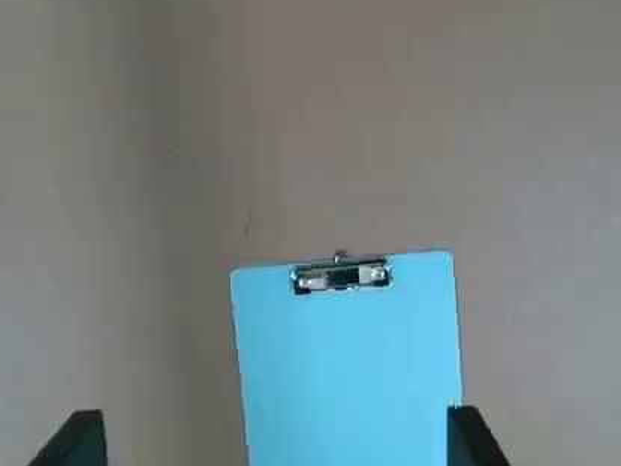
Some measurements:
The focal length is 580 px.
Find the distance between the light-blue clipboard seen at (350,417) and the camera.
[A] 106.1 cm
[B] 59.5 cm
B
What's the distance from my viewpoint to pixel (310,33)?
[A] 94.2 cm
[B] 55.3 cm
B
How far back from the lens is pixel (53,336)?
[A] 109.1 cm
[B] 58.6 cm
[C] 31.4 cm
[D] 16.9 cm
B
Taking 40 cm as the threshold, is pixel (57,306) beyond it from the camera?
[A] Yes
[B] No
A
distance from camera to pixel (157,189)?
[A] 362.9 cm
[B] 57.0 cm
[C] 195.8 cm
[D] 105.7 cm
B
what's the real distance the light-blue clipboard seen at (350,417) to pixel (53,336)
[A] 54.3 cm
[B] 31.1 cm
B
